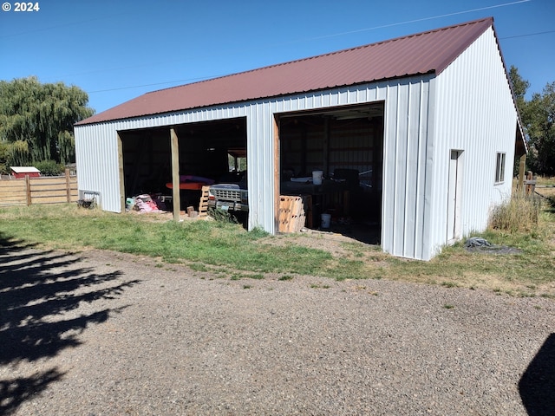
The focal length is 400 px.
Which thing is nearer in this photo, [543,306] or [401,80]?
[543,306]

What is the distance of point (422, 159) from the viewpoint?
22.9ft

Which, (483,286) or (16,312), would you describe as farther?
(483,286)

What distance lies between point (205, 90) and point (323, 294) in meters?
10.7

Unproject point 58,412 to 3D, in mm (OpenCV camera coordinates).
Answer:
(-1480, 1387, 2695)

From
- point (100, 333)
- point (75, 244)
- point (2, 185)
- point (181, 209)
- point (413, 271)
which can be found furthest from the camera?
point (2, 185)

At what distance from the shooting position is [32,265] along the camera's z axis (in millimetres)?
6945

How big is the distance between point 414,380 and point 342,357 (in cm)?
62

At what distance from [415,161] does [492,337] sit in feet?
12.6

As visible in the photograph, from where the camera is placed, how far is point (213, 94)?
1247 cm

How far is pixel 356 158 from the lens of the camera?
15133mm

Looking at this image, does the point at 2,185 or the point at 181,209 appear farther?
the point at 2,185

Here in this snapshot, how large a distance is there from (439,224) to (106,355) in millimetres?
6004

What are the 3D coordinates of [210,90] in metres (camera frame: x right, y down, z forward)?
(-2.30, -4.03, 13.66)

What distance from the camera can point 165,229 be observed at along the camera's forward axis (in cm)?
1070

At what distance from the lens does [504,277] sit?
19.4ft

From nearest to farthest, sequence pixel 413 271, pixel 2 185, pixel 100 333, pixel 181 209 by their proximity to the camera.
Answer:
pixel 100 333
pixel 413 271
pixel 181 209
pixel 2 185

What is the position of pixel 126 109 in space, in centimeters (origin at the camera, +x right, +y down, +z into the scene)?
(-590, -383, 1553)

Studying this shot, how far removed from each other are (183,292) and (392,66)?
6.02m

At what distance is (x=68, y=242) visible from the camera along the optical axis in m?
9.07

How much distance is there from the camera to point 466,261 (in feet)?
22.7

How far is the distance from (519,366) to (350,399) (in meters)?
1.56

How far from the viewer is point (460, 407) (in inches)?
108
